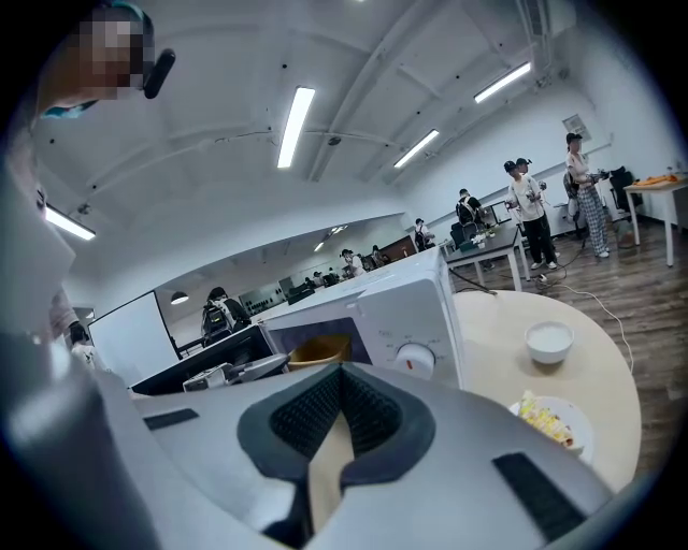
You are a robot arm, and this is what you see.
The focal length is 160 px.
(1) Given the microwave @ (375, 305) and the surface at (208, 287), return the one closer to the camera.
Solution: The microwave @ (375, 305)
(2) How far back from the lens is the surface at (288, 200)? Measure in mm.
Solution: ~3117 millimetres
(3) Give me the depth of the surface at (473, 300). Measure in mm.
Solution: ~520 millimetres
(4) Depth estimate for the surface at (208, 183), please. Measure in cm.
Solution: ~227.4 centimetres
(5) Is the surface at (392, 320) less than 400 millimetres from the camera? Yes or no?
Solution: Yes
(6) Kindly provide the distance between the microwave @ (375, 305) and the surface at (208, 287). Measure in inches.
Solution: ~190.7 inches
